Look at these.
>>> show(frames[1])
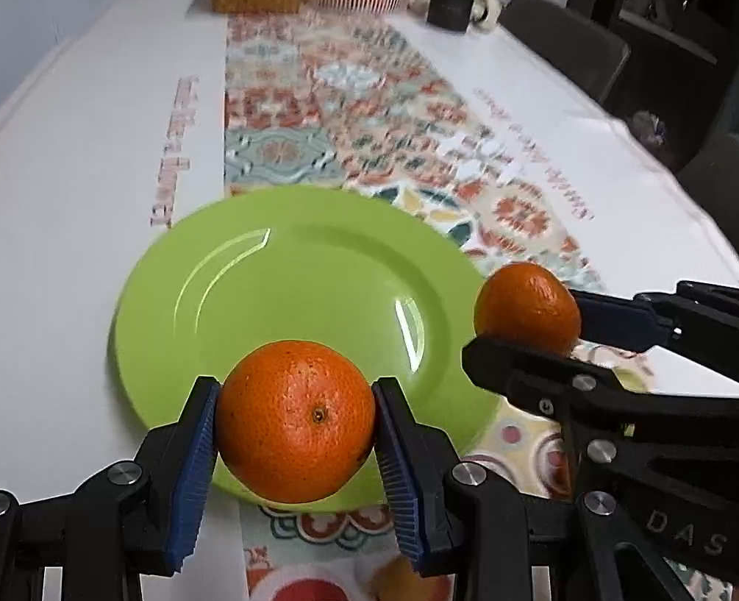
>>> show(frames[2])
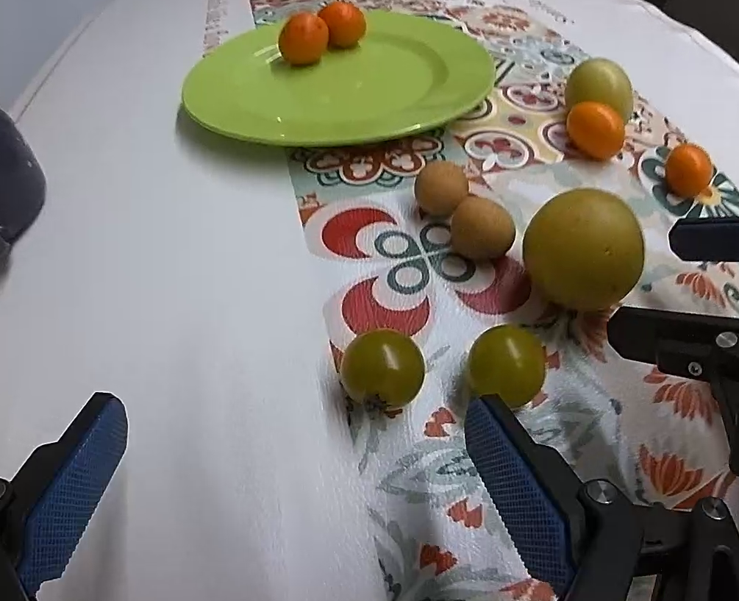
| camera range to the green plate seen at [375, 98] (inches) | 11 |
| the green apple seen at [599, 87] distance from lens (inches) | 9 |
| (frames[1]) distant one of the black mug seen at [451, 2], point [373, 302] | black mug seen at [451, 2] |
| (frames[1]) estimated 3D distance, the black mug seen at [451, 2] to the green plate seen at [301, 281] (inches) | 29 |
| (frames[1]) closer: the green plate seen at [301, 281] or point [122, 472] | point [122, 472] |
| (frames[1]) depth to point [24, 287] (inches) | 9 |
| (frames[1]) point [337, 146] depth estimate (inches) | 16 |
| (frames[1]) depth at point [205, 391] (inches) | 4 |
